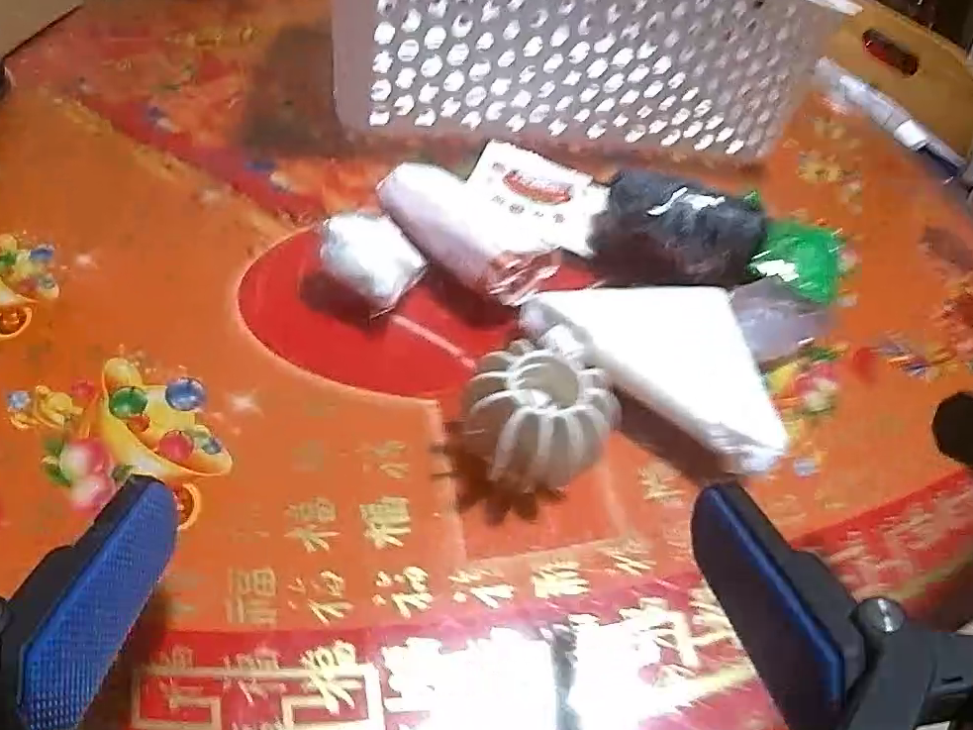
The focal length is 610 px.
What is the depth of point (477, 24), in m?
0.256
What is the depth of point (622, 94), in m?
0.290
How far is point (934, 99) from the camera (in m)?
0.590
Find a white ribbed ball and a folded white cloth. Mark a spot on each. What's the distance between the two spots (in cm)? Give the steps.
White ribbed ball: pixel (538, 417), depth ≈ 15.2 cm
Folded white cloth: pixel (680, 362), depth ≈ 18.5 cm
Offset in the image plane ≈ 5.4 cm
Depth offset = 18.5 − 15.2 = 3.3 cm
Straight-line distance = √(offset in the image plane² + depth offset²) = √(5.4² + 3.3²) = 6.3 cm
